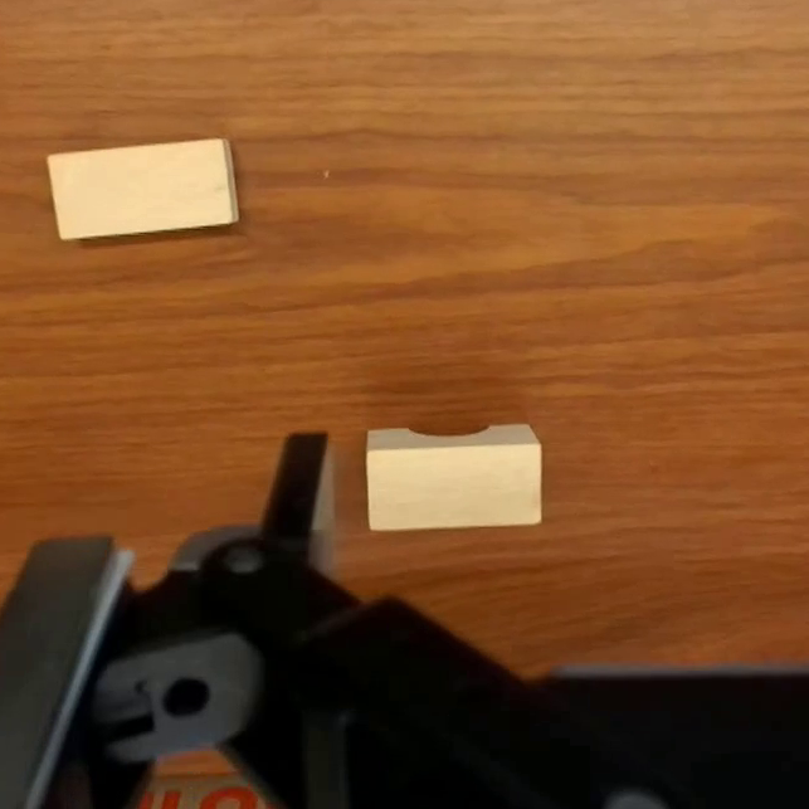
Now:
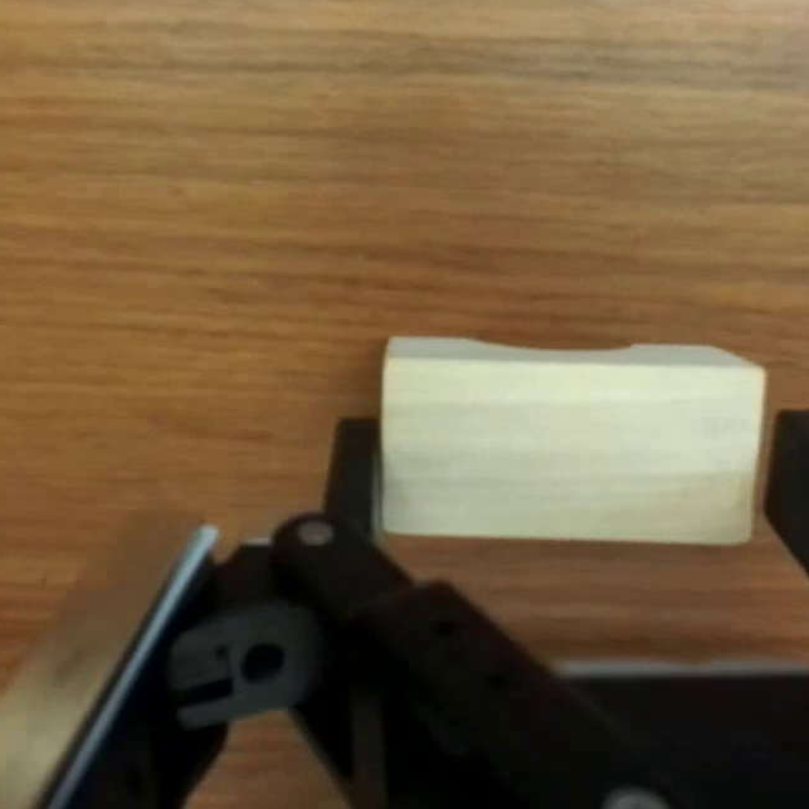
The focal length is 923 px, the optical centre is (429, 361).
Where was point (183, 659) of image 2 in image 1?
on the gripper
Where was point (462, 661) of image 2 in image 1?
on the gripper
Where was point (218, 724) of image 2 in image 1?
on the gripper
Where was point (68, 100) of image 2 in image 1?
[212, 331]
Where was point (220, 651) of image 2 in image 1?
on the gripper
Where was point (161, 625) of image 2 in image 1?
on the gripper
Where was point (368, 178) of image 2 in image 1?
[367, 353]
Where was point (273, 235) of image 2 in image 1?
[322, 386]
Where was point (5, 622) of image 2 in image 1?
hidden
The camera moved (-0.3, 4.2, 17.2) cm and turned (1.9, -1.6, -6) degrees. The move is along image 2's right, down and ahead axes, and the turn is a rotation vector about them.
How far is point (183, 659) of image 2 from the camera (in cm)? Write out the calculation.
In image 1: it moves with the camera, so can't triangulate
Depth by eye ≈ 10.6 cm
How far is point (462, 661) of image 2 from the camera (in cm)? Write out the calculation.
In image 1: it moves with the camera, so can't triangulate
Depth by eye ≈ 8.8 cm
